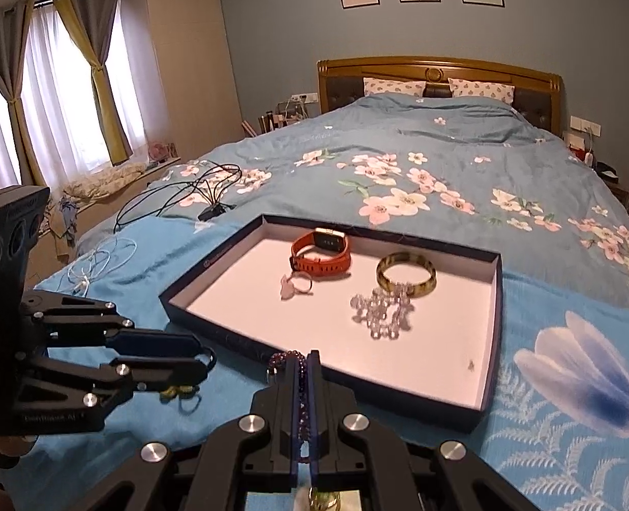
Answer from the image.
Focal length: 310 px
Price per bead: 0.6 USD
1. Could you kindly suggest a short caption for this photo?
Robot grippers sorting accessories on a bed
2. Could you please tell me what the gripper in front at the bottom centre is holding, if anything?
A dark beaded strand
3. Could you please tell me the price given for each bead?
0.6 USD
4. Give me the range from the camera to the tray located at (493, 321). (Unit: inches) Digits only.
8.9
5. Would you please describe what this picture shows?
Black robotic grippers reach towards a shallow, dark-rimmed box of accessories on a bed with blue floral bedding, with cables nearby and a curtained window to the left.
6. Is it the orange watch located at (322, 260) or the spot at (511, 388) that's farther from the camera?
orange watch located at (322, 260)
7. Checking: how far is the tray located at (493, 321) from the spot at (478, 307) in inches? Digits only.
1.5
